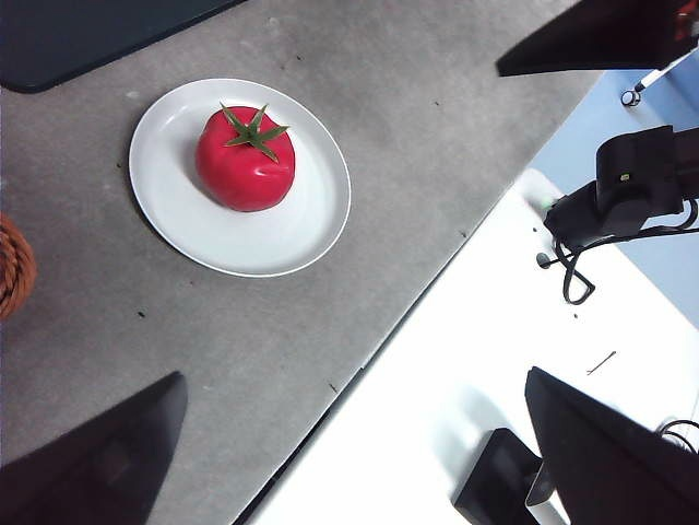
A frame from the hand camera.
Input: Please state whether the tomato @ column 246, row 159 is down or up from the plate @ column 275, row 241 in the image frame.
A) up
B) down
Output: A) up
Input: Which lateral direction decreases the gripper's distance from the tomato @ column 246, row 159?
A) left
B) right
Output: A) left
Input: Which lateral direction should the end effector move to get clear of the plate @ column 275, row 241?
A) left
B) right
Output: B) right
